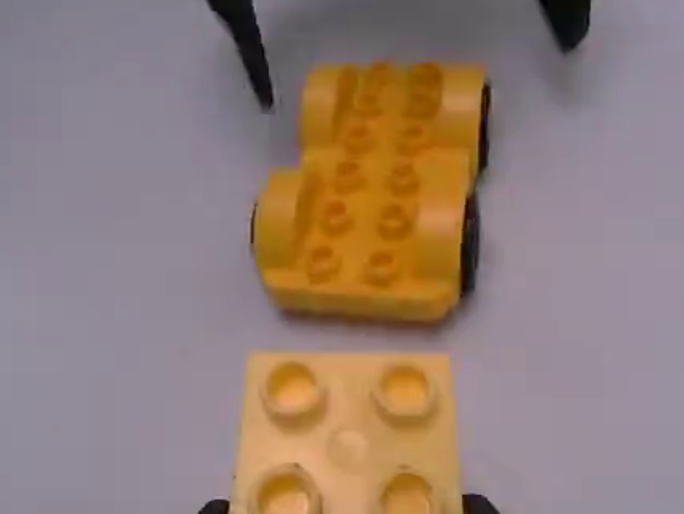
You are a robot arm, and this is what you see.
Q: Distance of the surface at (166, 186) from the lens?
A: approx. 9 inches
Q: Determine the distance from the surface at (184, 129) to the surface at (665, 361).
A: approx. 7 inches
Q: Tell me the distance from the camera to the surface at (665, 497).
A: approx. 5 inches
Q: Nearer to camera: the surface at (184, 129), or the surface at (362, 347)?
A: the surface at (362, 347)
Q: What depth does the camera see the surface at (214, 62) at?
A: approx. 11 inches
Q: How far is the surface at (665, 361) from me, looking through this camera?
A: approx. 6 inches
Q: the depth at the surface at (333, 152)?
A: approx. 8 inches
